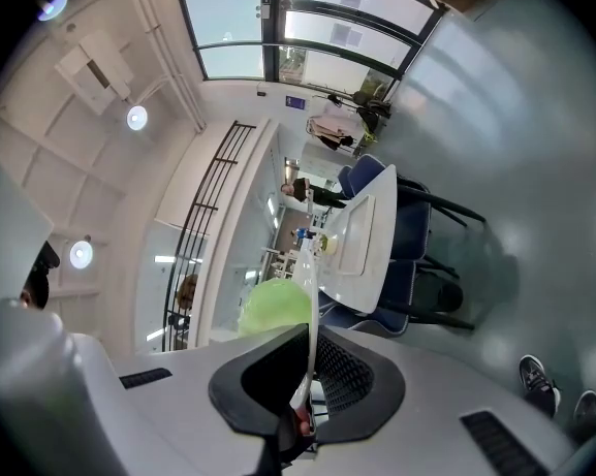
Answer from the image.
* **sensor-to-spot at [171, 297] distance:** 3.15 meters
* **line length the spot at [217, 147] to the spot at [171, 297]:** 4.03 meters
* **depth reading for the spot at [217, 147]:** 3.81 meters
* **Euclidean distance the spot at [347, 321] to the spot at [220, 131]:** 5.36 meters
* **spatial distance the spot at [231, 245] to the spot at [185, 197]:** 1.86 meters
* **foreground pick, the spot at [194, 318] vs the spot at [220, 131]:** The spot at [194, 318]
